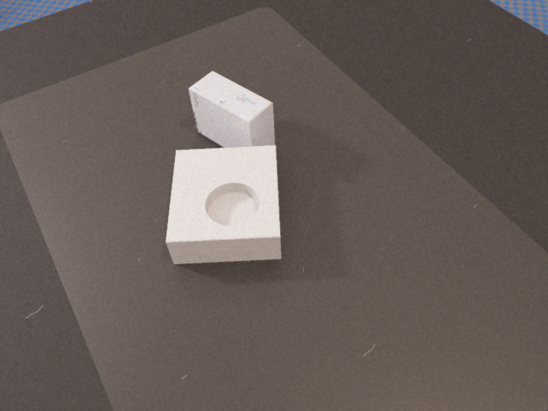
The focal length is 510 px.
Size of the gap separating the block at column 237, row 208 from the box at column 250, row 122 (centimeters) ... 0.4
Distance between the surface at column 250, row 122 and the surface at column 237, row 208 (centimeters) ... 5.7
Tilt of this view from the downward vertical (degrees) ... 38
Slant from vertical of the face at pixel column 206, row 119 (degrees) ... 0
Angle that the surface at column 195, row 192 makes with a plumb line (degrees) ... 90
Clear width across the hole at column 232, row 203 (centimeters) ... 3.3
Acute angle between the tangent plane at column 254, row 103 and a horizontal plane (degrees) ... 0
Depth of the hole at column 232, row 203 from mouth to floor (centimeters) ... 0.9
